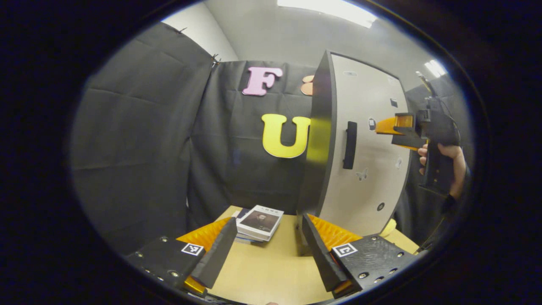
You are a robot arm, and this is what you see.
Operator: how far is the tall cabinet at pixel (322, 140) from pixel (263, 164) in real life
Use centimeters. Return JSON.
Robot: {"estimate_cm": 49.2}
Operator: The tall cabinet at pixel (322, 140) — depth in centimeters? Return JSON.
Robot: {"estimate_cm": 44.3}
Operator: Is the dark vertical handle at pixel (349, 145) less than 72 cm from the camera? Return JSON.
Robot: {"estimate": true}
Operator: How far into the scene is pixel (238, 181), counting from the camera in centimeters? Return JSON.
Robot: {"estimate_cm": 87.3}
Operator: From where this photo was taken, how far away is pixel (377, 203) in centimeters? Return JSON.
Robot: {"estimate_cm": 34.2}
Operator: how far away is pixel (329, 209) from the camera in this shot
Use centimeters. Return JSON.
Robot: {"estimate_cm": 36.0}
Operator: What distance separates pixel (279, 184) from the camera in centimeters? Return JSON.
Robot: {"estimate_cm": 86.0}
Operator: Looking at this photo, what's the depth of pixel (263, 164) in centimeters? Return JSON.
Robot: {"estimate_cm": 86.0}
